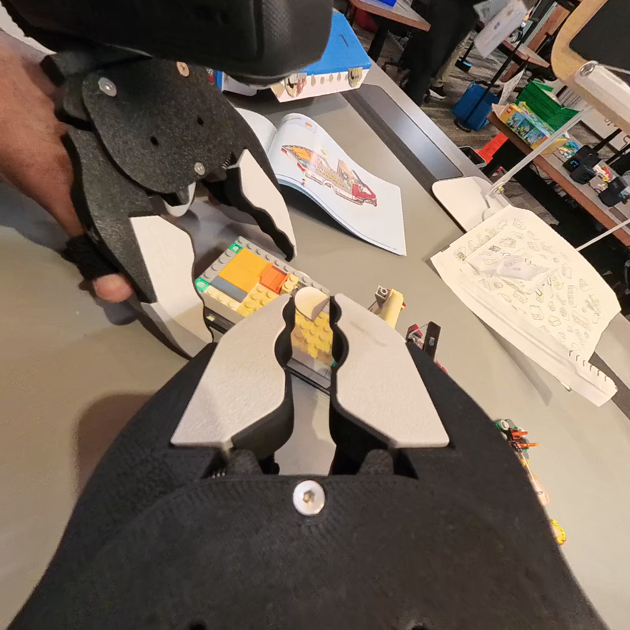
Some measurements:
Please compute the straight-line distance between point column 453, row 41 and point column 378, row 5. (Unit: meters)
Close to 1.581 meters.
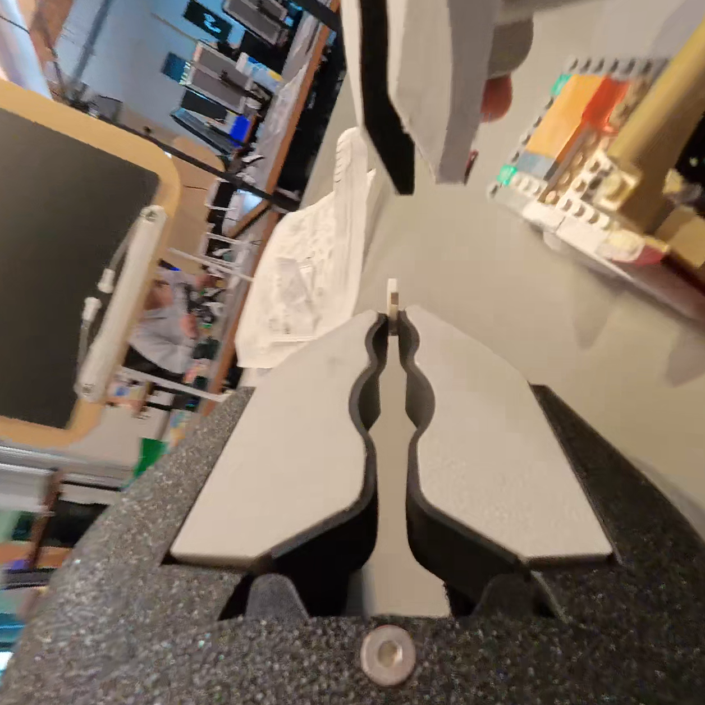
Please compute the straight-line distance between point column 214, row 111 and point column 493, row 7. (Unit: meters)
Close to 3.181 meters.
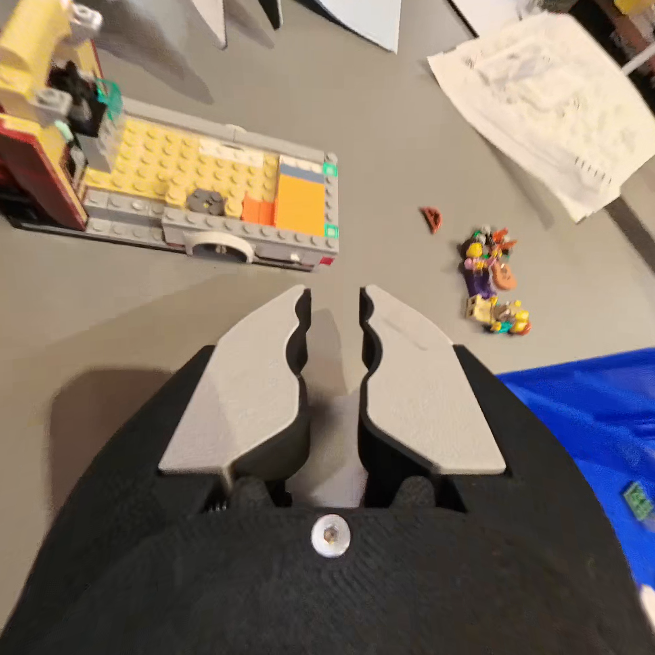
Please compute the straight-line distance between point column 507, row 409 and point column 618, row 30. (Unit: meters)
Close to 1.824 meters.
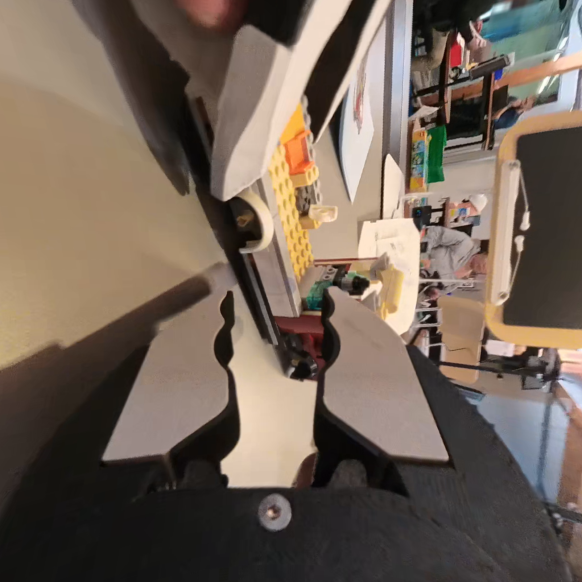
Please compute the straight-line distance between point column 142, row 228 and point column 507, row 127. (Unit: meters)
Close to 6.522 meters.
